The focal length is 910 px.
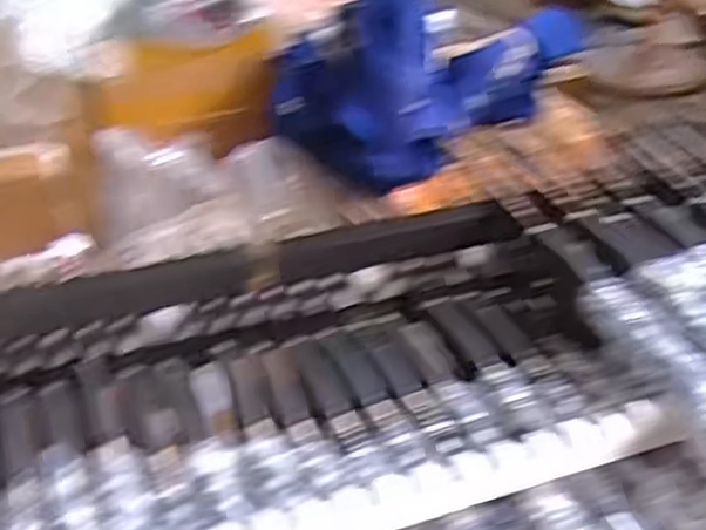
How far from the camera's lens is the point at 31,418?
0.71 meters

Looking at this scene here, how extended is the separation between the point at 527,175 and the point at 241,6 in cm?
105.4

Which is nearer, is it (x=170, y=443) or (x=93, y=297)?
(x=170, y=443)

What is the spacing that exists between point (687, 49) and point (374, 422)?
236.5cm

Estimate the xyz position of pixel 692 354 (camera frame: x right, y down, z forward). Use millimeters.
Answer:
(253, 67, 665)

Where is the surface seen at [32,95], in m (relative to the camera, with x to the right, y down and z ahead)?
(-0.576, -0.305, 1.691)

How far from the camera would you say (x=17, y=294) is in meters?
0.85

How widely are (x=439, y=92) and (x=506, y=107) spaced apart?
290 millimetres

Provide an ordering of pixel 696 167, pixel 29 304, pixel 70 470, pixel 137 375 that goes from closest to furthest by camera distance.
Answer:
pixel 70 470, pixel 137 375, pixel 29 304, pixel 696 167

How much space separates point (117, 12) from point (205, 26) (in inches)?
6.64

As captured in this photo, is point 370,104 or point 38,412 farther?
point 370,104

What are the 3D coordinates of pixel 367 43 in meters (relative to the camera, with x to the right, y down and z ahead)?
(0.027, -0.386, 1.606)

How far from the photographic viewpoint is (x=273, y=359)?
78.3 centimetres

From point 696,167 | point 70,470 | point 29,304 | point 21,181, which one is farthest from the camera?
point 21,181

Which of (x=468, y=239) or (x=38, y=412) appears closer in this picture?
(x=38, y=412)

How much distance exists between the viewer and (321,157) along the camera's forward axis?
1.69 metres

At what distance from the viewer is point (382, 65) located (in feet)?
5.29

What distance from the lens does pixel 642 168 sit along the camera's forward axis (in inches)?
37.18

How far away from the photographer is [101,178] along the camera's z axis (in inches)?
63.96

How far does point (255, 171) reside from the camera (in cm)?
172.9

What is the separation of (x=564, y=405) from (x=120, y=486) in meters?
0.34

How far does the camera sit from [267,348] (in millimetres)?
795

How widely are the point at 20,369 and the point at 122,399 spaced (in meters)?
0.12
